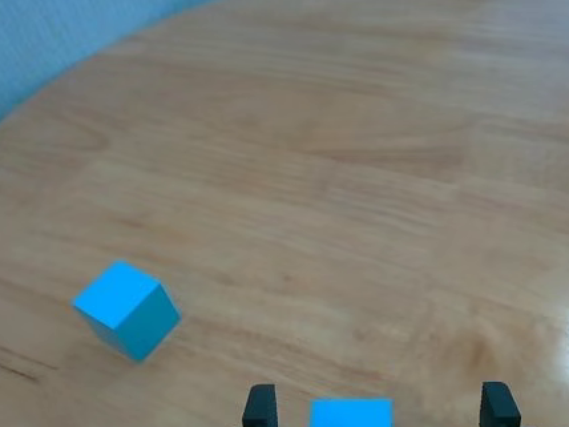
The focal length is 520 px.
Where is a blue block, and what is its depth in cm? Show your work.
Location: (129, 309)
Endpoints: (98, 278), (161, 341)
Span in pixels = √((161 - 98)² + (341 - 278)²) = 89 px
True span ≈ 4.2 cm
Distance = focal length · true span / span in pixels = 520 · 4.2 / 89 = 24.5 cm
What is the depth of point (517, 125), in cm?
34.2
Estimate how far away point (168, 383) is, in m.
0.242
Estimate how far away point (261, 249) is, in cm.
29.2
